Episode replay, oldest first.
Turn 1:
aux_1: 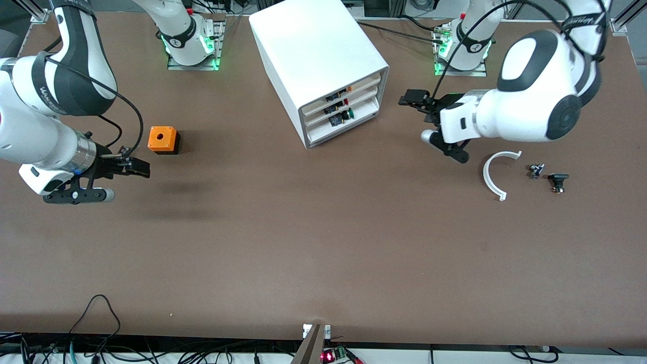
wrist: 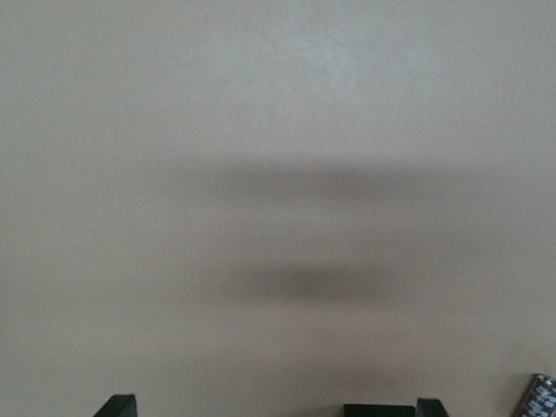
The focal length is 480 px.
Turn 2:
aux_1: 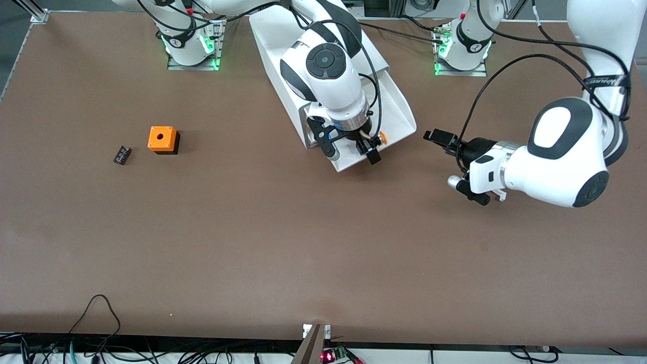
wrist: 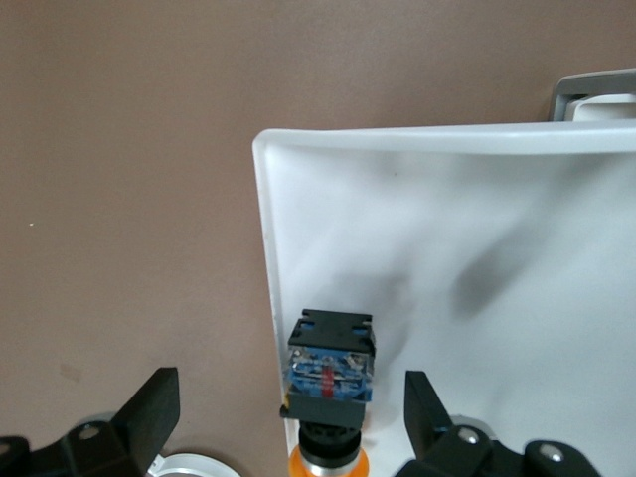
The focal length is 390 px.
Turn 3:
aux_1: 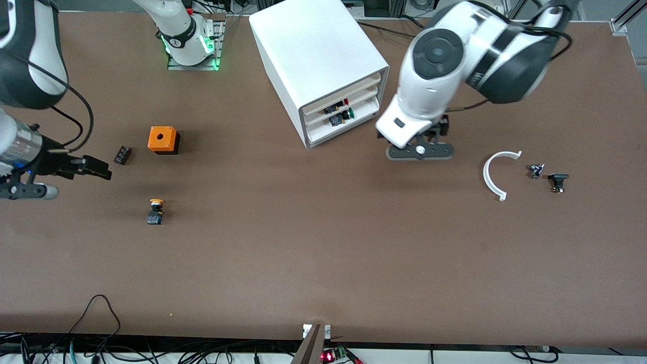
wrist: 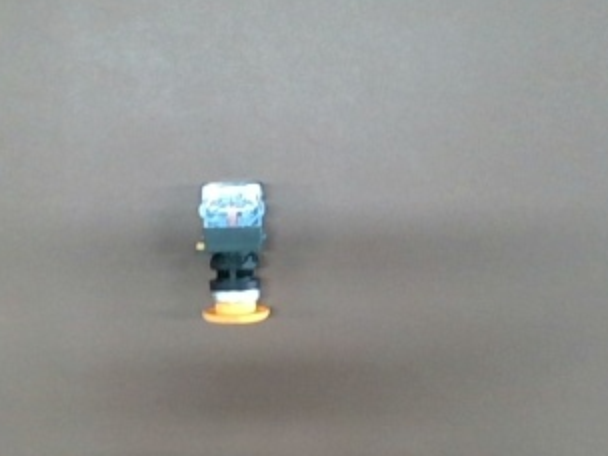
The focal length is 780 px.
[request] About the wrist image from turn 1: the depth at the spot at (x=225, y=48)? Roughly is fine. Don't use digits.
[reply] Sixteen inches.
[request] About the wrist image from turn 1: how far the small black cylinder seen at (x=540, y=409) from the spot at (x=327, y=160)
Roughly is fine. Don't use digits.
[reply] Twelve inches.
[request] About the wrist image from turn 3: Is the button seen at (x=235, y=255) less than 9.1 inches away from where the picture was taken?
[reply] No.
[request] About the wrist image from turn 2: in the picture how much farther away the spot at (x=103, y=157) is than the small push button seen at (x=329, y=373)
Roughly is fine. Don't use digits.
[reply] Nine inches.
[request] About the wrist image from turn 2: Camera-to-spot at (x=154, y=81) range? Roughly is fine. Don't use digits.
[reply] Fourteen inches.
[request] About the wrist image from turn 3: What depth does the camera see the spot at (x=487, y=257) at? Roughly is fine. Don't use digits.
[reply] Eighteen inches.
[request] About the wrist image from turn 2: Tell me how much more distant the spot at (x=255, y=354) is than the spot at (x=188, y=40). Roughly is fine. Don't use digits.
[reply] Five inches.
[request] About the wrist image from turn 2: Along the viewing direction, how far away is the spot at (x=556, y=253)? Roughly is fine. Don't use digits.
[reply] Seven inches.
